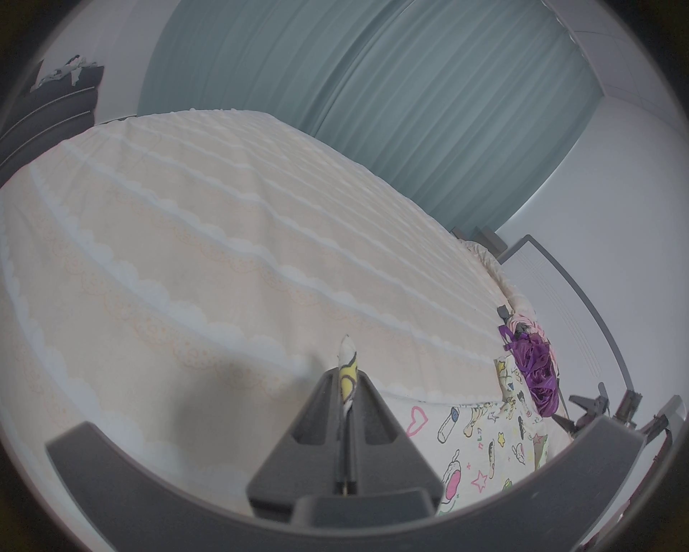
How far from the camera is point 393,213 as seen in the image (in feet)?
1.745

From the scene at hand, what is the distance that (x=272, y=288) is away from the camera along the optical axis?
14.2 centimetres

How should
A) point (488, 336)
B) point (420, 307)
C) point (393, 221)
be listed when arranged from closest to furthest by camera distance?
1. point (420, 307)
2. point (488, 336)
3. point (393, 221)

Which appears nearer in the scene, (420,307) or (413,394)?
(413,394)

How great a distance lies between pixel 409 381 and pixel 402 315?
0.264ft

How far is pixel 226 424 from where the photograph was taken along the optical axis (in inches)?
2.74

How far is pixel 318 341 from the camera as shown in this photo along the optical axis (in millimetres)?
135

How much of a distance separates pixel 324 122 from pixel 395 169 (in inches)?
22.01

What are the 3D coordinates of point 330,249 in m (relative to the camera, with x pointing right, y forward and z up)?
(-0.016, 0.223, 0.032)

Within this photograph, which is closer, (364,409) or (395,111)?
(364,409)

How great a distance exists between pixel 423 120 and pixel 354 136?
463 mm

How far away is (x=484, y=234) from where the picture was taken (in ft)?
4.624

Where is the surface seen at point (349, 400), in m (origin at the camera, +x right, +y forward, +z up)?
(0.002, 0.067, -0.051)

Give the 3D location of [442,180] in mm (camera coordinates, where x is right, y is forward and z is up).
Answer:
(723, 1173, 694)

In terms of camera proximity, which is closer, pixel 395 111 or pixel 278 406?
pixel 278 406

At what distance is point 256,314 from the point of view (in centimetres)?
12.0

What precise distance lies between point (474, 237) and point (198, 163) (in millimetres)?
1917

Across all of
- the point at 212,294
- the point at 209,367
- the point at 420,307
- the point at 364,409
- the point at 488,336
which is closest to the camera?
the point at 364,409

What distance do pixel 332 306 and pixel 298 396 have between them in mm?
83

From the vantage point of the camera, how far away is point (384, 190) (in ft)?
2.344

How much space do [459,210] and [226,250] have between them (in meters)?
1.652

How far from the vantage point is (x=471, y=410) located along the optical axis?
15.7 centimetres

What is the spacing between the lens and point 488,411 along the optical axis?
172 millimetres
